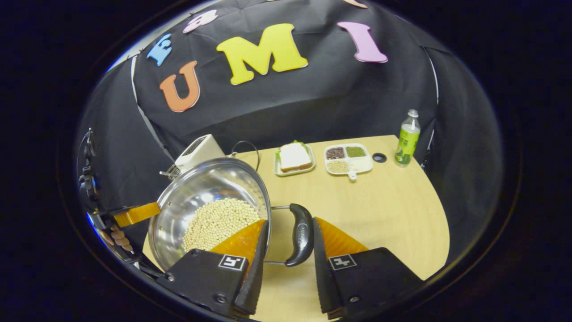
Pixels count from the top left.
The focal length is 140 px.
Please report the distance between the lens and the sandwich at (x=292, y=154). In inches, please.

roughly 20.9in

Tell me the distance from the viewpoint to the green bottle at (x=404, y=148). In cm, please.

roughly 32.8cm

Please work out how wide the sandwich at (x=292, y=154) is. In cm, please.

roughly 10.9cm

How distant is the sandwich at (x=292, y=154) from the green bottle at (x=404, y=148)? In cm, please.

roughly 39.2cm

